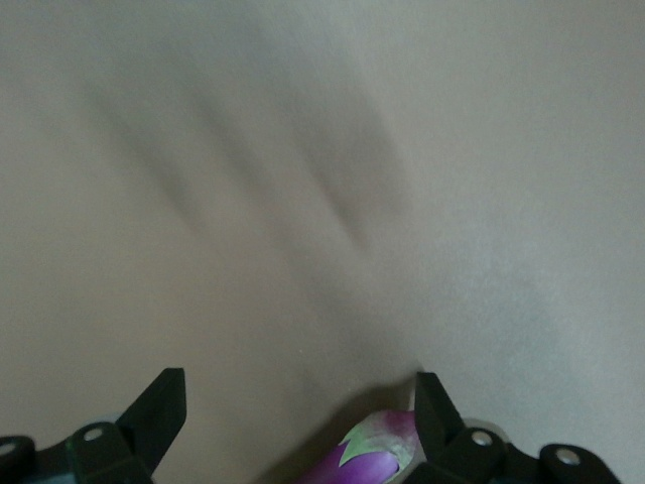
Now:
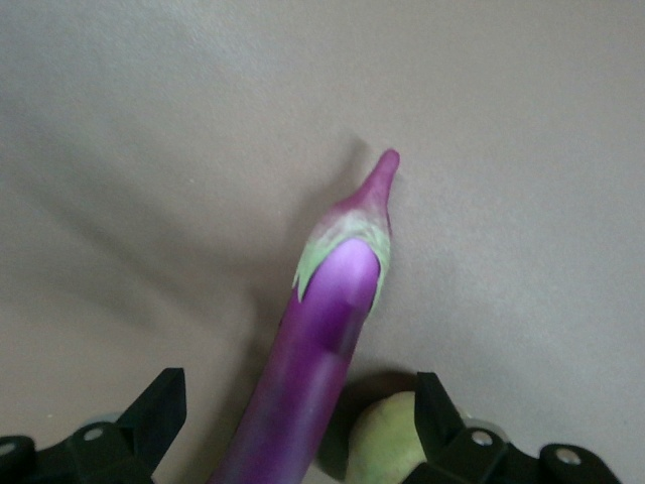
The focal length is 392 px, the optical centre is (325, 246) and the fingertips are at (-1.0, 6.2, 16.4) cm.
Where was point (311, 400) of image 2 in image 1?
out of view
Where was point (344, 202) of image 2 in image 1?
[392, 421]
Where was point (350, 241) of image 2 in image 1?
[385, 453]
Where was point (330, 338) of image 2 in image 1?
out of view
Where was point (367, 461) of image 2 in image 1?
out of view
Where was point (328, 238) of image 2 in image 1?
[372, 442]
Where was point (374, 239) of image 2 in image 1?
[401, 458]
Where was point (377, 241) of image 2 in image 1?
[403, 459]
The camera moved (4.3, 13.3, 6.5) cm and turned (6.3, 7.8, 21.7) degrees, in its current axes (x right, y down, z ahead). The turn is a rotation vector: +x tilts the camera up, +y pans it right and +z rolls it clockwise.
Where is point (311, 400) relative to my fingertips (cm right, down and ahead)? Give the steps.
Same point in image 1: out of view, so can't triangulate
Depth ≈ 16.9 cm
Right of the camera = (x - centre x) * depth / focal length = (311 - 325) * 16.9 / 392 = -0.6 cm
Down from the camera = (y - centre y) * depth / focal length = (400 - 246) * 16.9 / 392 = 6.6 cm
From the fingertips = (right, down, depth) - fingertips = (-0.6, 6.6, 16.9) - (-1.0, 6.2, 16.4) = (0.4, 0.4, 0.5) cm
Between the fingers? yes
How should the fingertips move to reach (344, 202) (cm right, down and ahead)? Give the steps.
Same point in image 1: (392, 421)
Lens distortion: small
Corrected for the turn = (392, 421) rotated by (-6.3, -7.8, -21.7) degrees = (411, 440)
Shift in y = 440 - 202 = 238 px
Pixels from centre = 440 - 246 = 194 px
Depth = (focal length * move down - pixels from centre * move ahead) / shift = (392 * 13.3 - 194 * 6.5) / 238 = (5213.6 - 1261) / 238 = 3952.6 / 238 = 16.6 cm
Right of the camera = (x - centre x) * depth / focal length = (344 - 325) * 16.6 / 392 = 0.8 cm
Down from the camera = (y - centre y) * depth / focal length = (202 - 246) * 16.6 / 392 = -1.9 cm
From the fingertips = (right, down, depth) - fingertips = (0.8, -1.9, 16.6) - (-1.0, 6.2, 16.4) = (1.8, -8.1, 0.2) cm
Between the fingers? no
